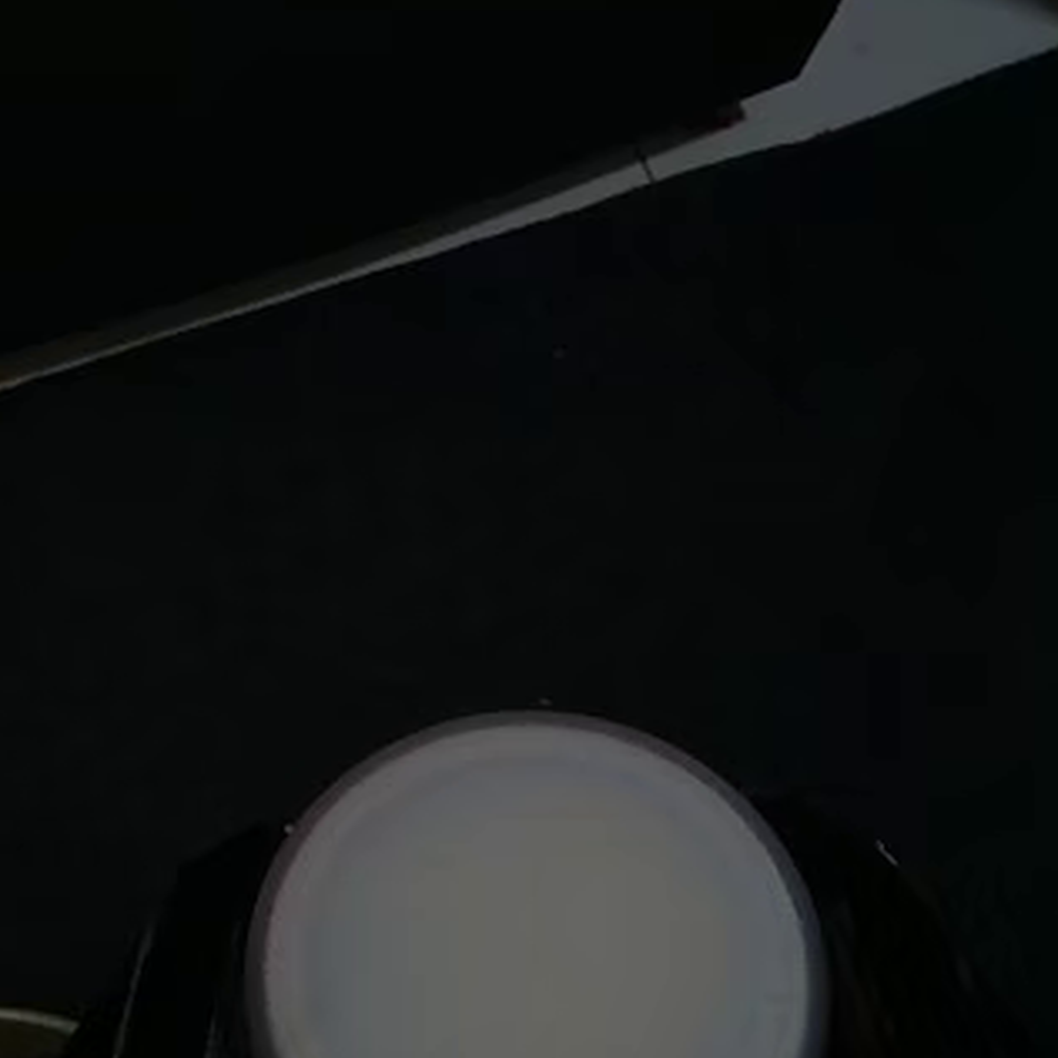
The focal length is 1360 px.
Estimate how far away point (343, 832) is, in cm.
8.2
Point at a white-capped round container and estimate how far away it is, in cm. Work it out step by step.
Position in the image: (537, 959)
Opposite edges: (252, 1034), (821, 1034)
Size in pixels = 821 - 252 = 569 px
Physical size ≈ 3.1 cm
Distance = focal length · physical size / size in pixels = 1360 · 3.1 / 569 = 7.4 cm
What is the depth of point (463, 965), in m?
0.076
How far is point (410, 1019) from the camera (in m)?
0.075
